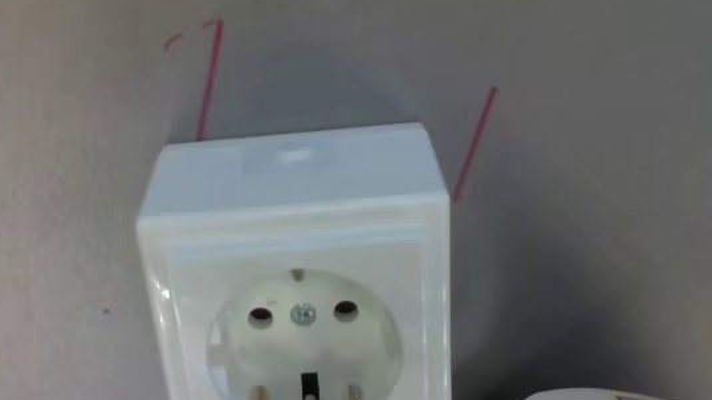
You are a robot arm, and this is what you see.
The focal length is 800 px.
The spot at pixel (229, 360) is 4.2 cm above the table.
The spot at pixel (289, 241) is 5.0 cm above the table.
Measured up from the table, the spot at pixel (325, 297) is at 3.6 cm.
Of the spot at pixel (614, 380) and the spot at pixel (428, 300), the spot at pixel (428, 300) is higher.
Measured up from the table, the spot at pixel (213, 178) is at 2.9 cm.
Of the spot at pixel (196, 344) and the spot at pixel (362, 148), the spot at pixel (362, 148) is lower.
